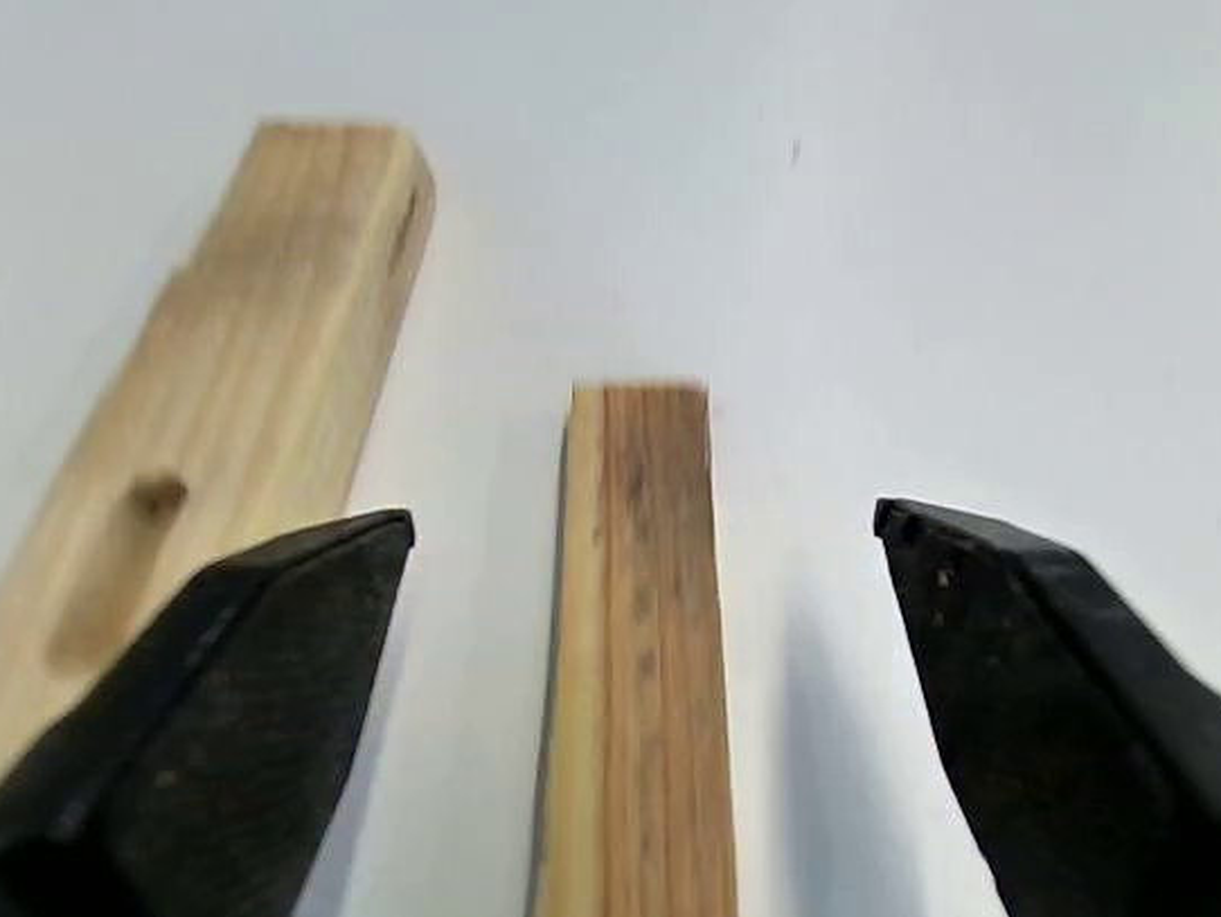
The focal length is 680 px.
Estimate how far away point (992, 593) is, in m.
0.072
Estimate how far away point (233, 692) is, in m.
0.061
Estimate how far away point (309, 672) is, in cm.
7.3
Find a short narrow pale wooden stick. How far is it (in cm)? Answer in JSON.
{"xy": [638, 859], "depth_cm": 8.9}
